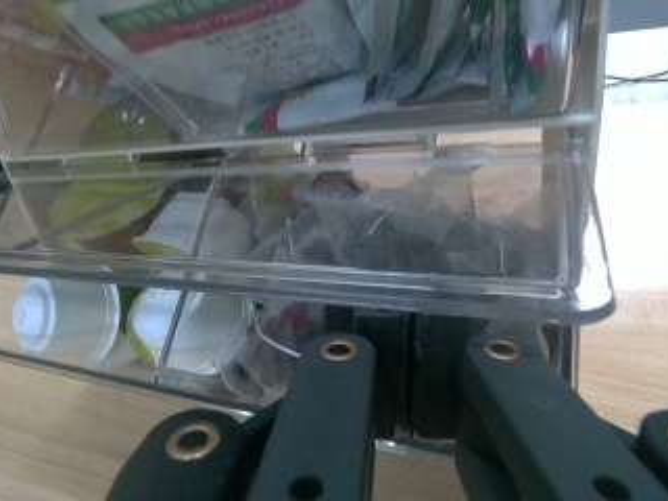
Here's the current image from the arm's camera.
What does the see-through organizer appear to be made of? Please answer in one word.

Plastic

I want to know how far the point at [399, 368] is from the camera. Roughly is fine.

Looks like 81 mm.

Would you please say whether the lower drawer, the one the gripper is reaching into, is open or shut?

The lower drawer is open.

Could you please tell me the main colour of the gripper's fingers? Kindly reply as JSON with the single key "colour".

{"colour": "black"}

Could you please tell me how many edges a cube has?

Twelve edges

